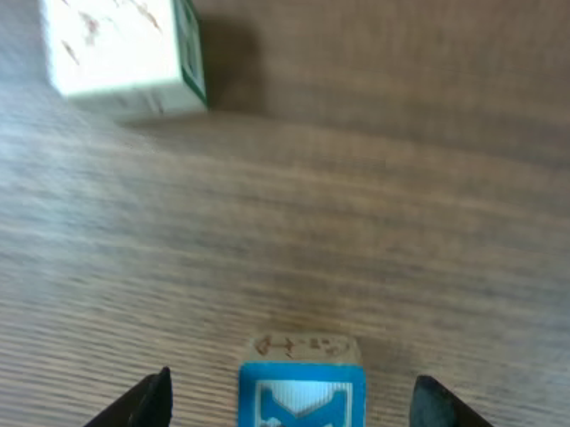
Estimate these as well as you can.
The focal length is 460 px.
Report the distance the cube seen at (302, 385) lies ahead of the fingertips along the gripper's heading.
8mm
